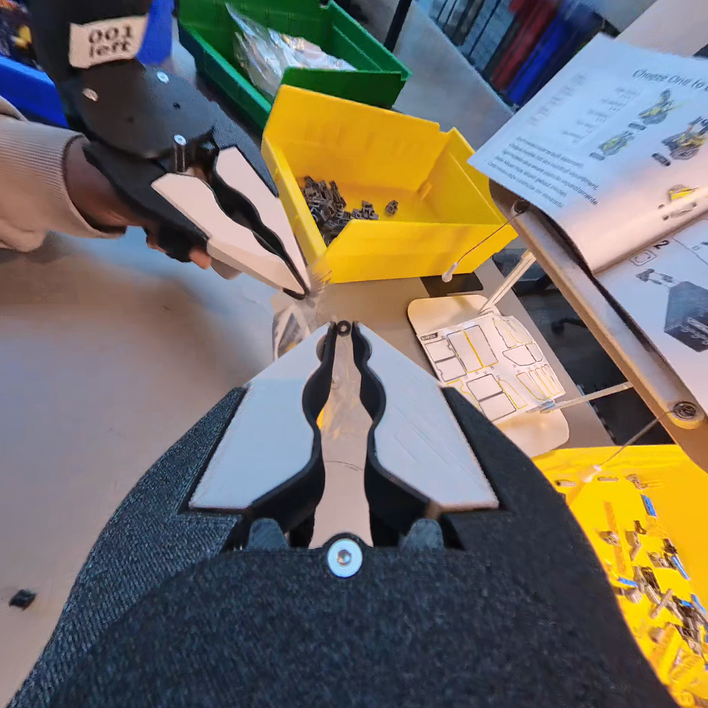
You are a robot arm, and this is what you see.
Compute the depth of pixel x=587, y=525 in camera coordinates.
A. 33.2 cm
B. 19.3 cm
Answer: A
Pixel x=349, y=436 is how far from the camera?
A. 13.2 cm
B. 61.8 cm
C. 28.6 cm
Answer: C
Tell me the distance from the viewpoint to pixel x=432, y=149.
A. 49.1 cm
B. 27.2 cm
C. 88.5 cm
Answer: A
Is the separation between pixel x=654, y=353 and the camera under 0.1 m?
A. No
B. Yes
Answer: A
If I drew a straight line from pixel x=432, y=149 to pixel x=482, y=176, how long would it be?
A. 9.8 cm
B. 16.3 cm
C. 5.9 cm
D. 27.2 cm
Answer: A
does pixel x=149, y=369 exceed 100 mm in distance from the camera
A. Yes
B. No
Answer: A
